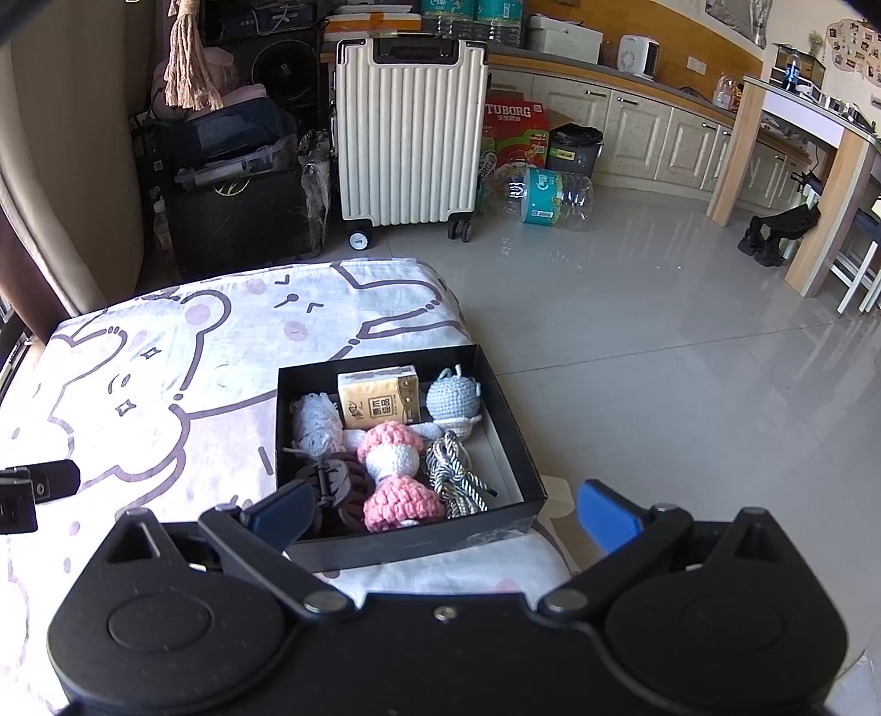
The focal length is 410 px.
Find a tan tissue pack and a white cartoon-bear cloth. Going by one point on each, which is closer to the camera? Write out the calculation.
Tan tissue pack: pixel (380, 400), depth ≈ 38.2 cm
White cartoon-bear cloth: pixel (166, 386), depth ≈ 42.4 cm
Depths: 38.2 < 42.4
Closer: tan tissue pack
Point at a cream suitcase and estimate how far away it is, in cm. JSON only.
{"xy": [411, 127], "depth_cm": 81.5}
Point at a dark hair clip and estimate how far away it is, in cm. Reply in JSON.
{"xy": [331, 479], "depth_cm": 31.0}
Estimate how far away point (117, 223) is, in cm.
65.2
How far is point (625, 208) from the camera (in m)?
1.39
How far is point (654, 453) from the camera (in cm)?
62.7
